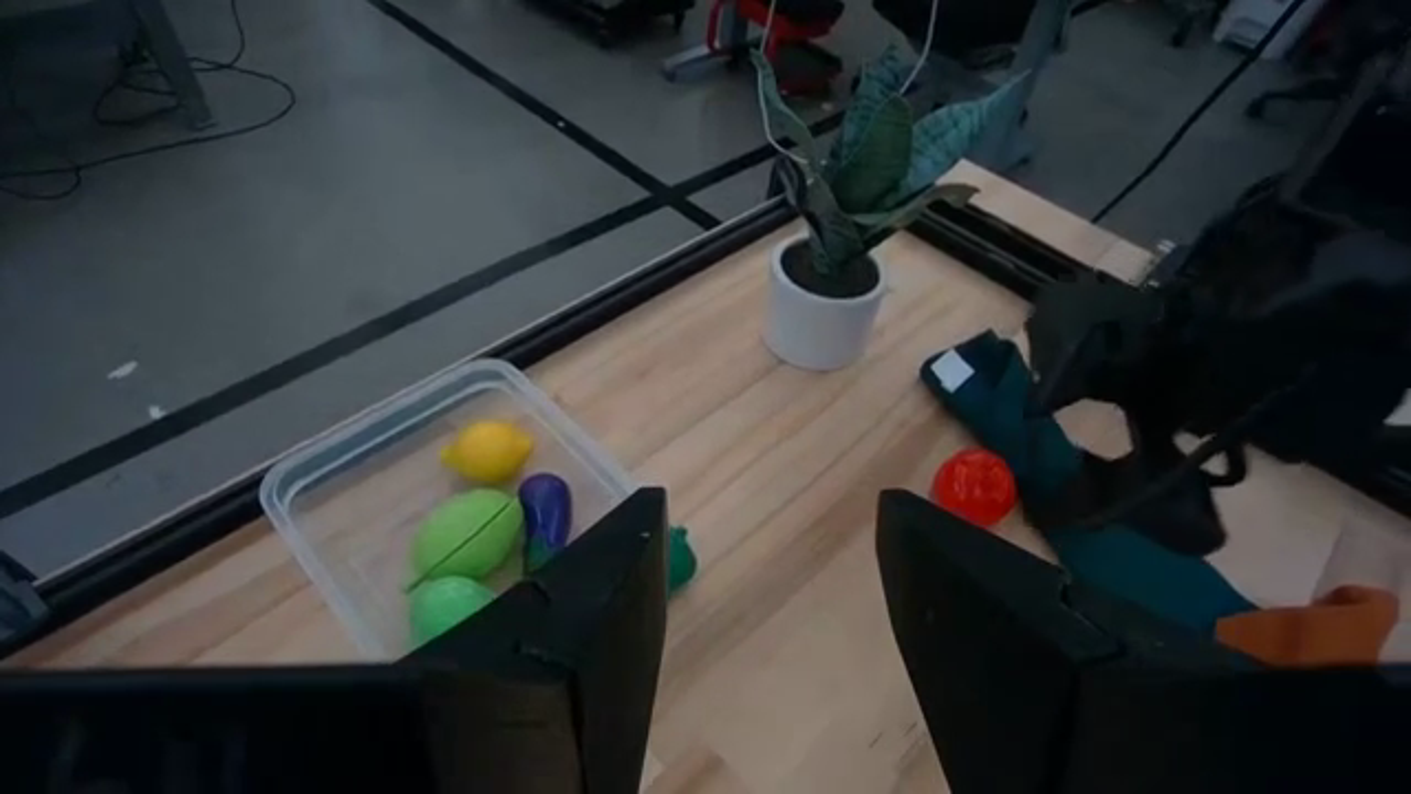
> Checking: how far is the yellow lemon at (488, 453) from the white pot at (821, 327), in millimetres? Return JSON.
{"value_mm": 274}
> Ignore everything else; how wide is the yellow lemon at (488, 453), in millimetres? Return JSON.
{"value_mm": 47}
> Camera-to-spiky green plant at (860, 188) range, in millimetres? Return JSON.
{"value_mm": 506}
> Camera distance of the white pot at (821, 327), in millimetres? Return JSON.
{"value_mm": 575}
